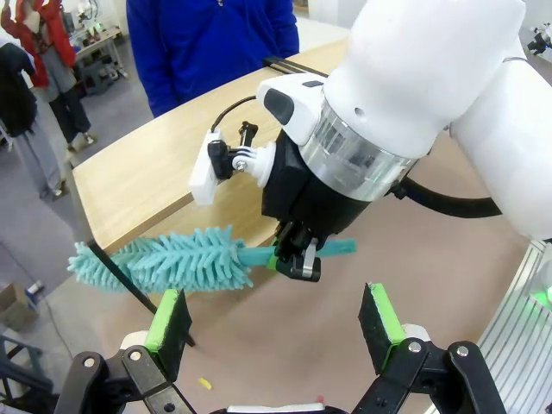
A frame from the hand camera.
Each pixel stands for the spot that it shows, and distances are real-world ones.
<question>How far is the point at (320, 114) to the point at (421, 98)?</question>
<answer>7.2 centimetres.</answer>
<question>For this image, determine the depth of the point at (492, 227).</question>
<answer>66.7 centimetres.</answer>
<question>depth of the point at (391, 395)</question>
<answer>7.5 centimetres.</answer>
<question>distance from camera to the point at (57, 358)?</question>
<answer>130.5 centimetres.</answer>
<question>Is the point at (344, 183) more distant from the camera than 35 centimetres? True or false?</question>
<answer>False.</answer>
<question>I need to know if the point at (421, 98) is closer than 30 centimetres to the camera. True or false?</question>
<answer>True.</answer>
